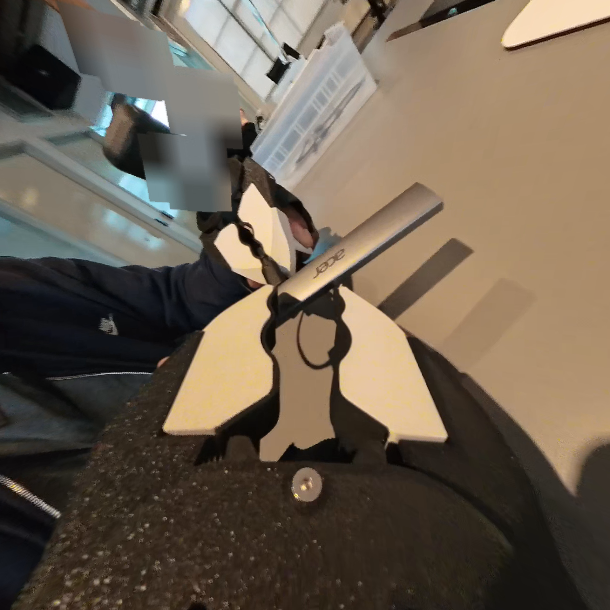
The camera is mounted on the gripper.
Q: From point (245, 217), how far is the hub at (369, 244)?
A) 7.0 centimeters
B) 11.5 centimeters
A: B
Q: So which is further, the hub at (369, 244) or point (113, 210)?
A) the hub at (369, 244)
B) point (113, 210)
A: B
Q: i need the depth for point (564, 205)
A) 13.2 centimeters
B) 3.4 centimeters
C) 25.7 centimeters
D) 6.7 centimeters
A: A
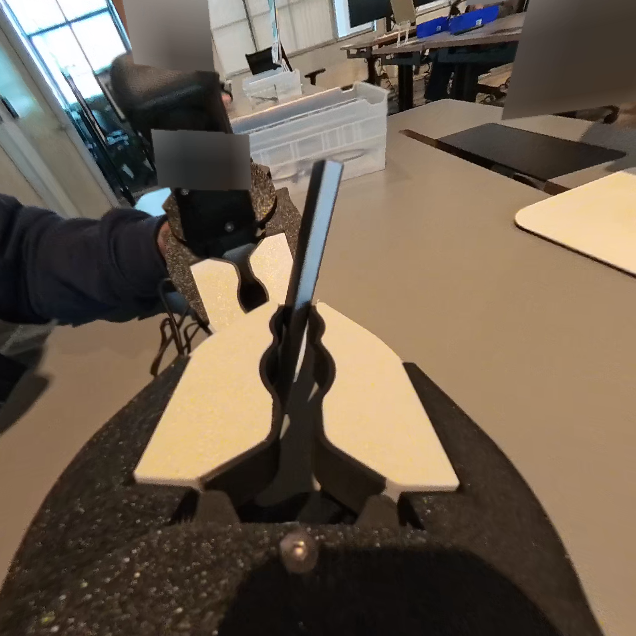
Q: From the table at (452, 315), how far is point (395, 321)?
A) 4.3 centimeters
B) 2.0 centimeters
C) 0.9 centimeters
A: A
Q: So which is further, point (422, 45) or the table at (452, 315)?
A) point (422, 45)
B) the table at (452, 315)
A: A
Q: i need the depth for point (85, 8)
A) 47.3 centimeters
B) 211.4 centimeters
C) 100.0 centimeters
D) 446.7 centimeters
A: D
